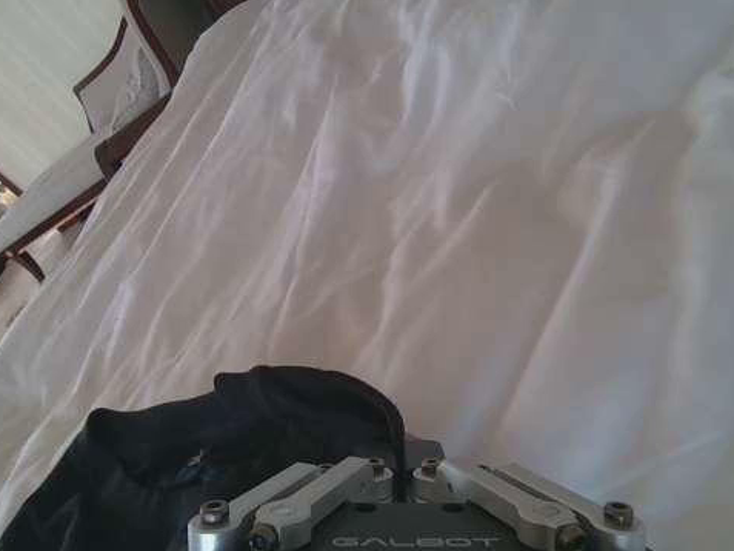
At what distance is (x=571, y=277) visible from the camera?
0.860 feet

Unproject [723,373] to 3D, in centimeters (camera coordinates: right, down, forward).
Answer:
(11.7, 3.2, 19.4)

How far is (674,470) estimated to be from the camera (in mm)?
181

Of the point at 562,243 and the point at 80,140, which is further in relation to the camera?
the point at 80,140

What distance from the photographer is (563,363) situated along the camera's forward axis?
23.2cm

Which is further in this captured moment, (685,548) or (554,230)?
(554,230)

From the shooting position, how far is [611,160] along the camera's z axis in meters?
0.310

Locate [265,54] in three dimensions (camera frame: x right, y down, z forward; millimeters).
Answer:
(-153, -331, 920)

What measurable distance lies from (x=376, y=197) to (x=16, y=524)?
310mm

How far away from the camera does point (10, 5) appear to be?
10.621 ft

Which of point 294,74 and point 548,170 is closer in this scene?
point 548,170

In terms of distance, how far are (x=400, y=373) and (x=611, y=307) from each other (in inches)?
3.86

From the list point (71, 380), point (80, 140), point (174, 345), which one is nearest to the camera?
point (174, 345)

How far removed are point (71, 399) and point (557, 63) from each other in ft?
1.487

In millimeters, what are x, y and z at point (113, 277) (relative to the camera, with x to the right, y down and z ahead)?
(-262, 3, 618)

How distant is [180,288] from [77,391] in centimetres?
12.2

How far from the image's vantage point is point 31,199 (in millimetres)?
3272

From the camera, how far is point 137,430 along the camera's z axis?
1.163 feet

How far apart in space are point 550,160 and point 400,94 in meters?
0.203

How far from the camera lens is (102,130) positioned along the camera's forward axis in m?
3.247

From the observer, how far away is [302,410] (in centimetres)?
27.4

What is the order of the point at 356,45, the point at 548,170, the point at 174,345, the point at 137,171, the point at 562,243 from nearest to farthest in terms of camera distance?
the point at 562,243, the point at 548,170, the point at 174,345, the point at 356,45, the point at 137,171

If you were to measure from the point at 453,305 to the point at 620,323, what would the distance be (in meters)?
0.085
